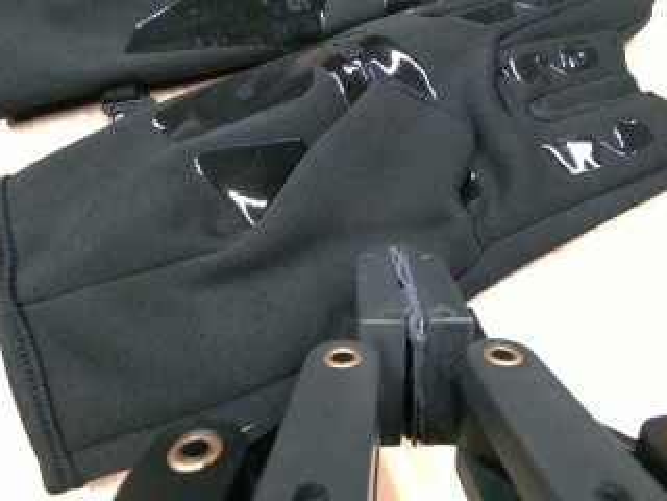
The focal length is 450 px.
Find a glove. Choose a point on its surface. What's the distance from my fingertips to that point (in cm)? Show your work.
Where the fingertips would meet: pixel (393, 276), depth ≈ 11.2 cm
Glove: pixel (457, 134), depth ≈ 13.6 cm
Forward = object depth - fingertip depth = 13.6 - 11.2 = 2.4 cm
Right of the fingertips ≈ 2.1 cm
Down from the fingertips ≈ -4.1 cm
Total distance = sqrt(forward^2 + right^2 + down^2) = sqrt(2.4^2 + 2.1^2 + (-4.1)^2) = 5.2 cm
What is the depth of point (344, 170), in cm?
12.5
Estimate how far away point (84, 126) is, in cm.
15.2
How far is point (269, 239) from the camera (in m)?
0.114
